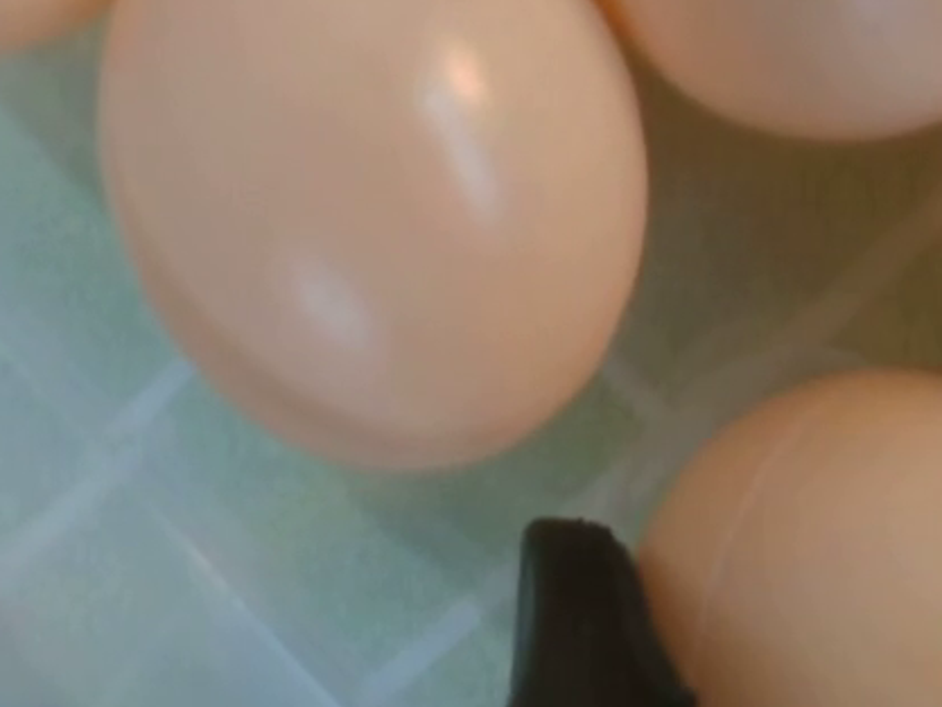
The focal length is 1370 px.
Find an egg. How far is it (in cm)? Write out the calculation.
Location: (378, 154)
Endpoints: (135, 258), (611, 39)
Size in pixels = sqrt((611 - 135)^2 + (258 - 39)^2) = 524 px
Actual size ≈ 4.2 cm
Depth = focal length * actual size / size in pixels = 1370 * 4.2 / 524 = 11.0 cm
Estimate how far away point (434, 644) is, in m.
0.161
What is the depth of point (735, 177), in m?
0.140
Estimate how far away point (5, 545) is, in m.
0.171
